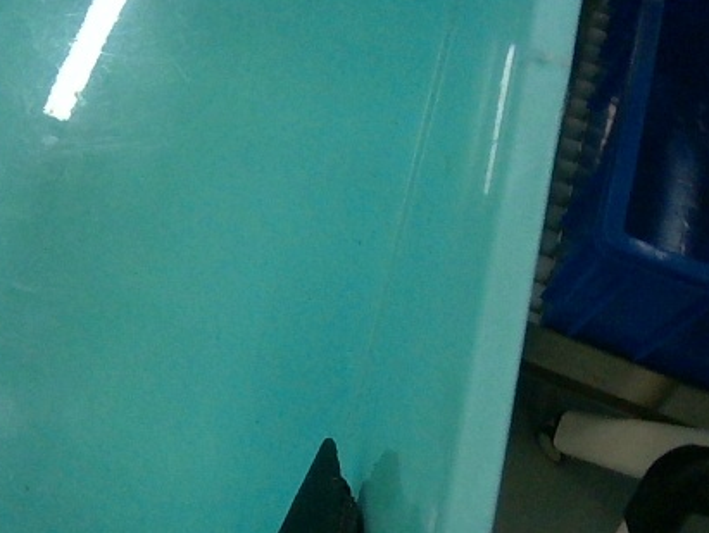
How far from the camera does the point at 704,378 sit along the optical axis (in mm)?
715

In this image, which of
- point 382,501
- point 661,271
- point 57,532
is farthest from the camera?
point 661,271

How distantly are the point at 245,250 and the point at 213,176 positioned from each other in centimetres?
2.1

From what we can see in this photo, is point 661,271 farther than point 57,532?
Yes

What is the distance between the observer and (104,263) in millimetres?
163

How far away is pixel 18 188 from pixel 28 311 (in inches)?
1.17

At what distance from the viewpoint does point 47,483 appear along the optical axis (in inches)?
6.19

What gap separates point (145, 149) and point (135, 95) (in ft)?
0.050

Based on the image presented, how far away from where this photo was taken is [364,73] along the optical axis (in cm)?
18.5

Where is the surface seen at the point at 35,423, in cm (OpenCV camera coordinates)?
(-7.6, 3.8, 15.9)

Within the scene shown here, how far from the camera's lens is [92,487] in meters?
0.158

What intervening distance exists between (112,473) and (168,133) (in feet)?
0.278

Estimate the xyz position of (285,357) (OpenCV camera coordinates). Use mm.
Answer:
(-17, 23, 169)

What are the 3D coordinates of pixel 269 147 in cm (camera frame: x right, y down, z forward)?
(-2.1, -3.0, 17.6)

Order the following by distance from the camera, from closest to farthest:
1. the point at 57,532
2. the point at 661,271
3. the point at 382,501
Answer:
the point at 382,501, the point at 57,532, the point at 661,271

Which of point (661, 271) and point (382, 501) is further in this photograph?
point (661, 271)

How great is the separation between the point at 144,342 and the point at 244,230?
37mm

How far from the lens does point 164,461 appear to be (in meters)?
0.162

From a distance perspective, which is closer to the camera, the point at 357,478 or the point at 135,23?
the point at 357,478

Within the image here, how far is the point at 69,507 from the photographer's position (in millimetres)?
156

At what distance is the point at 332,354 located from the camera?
0.170 metres

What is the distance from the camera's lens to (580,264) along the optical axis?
625 mm

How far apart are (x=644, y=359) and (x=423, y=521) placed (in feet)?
2.310
